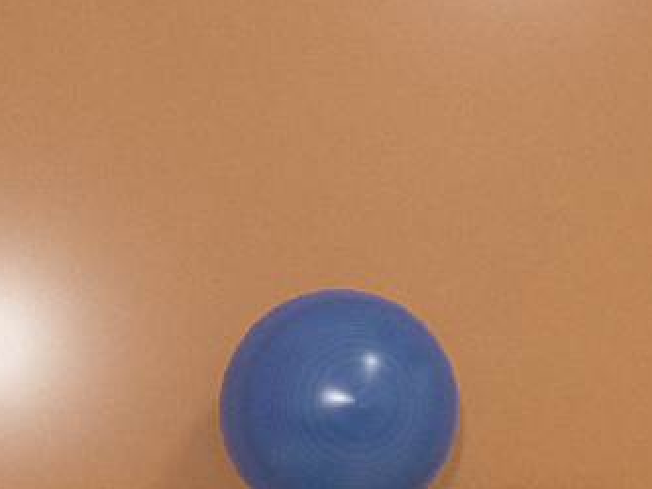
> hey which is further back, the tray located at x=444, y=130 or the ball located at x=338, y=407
the tray
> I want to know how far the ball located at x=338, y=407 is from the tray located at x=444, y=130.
about 3.2 in
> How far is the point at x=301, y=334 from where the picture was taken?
about 5.9 in
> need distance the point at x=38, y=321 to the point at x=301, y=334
about 2.3 in
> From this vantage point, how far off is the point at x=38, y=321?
about 7.1 in
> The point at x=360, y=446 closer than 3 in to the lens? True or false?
false
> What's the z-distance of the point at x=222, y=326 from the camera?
about 7.3 in
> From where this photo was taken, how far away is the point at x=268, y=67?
about 7.8 in
